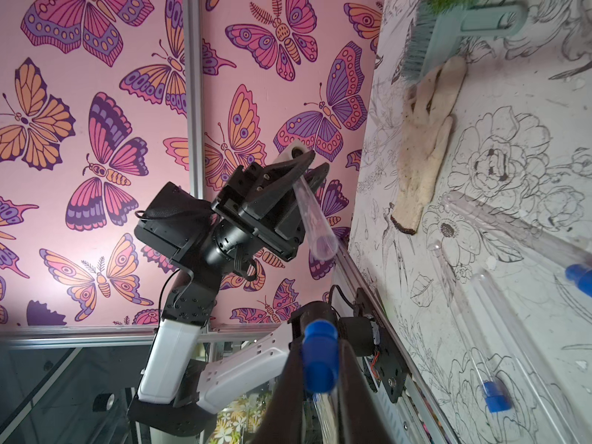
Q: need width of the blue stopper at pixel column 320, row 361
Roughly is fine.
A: 12 mm
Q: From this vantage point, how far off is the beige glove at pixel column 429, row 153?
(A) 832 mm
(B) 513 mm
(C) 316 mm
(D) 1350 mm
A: (C) 316 mm
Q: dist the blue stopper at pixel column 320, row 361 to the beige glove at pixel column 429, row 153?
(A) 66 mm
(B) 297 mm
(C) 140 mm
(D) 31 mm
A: (B) 297 mm
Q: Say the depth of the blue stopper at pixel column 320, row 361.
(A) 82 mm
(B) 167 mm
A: (A) 82 mm
